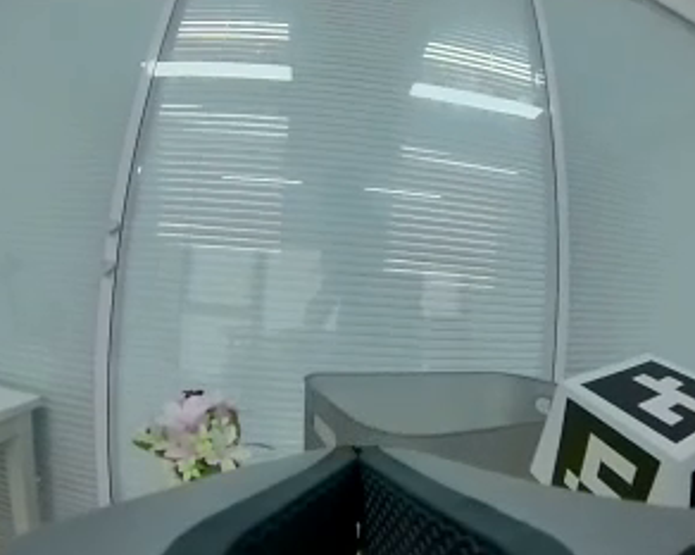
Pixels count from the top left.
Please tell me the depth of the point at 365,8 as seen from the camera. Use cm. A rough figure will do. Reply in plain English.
The distance from the camera to the point at 365,8 is 86 cm.
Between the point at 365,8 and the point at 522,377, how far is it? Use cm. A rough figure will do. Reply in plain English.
The point at 522,377 and the point at 365,8 are 100 cm apart.
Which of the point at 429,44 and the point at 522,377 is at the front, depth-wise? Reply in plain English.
Weighing the point at 429,44 against the point at 522,377 for camera distance, the nearer is the point at 522,377.
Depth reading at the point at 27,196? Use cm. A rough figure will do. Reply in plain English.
The scene depth at the point at 27,196 is 74 cm.
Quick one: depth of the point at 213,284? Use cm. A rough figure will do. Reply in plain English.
In this image, the depth of the point at 213,284 is roughly 78 cm.
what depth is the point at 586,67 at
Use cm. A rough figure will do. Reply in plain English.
The point at 586,67 lies at roughly 90 cm from the camera.
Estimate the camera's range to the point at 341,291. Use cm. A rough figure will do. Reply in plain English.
Seen from the camera, the point at 341,291 lies at a depth of 80 cm.
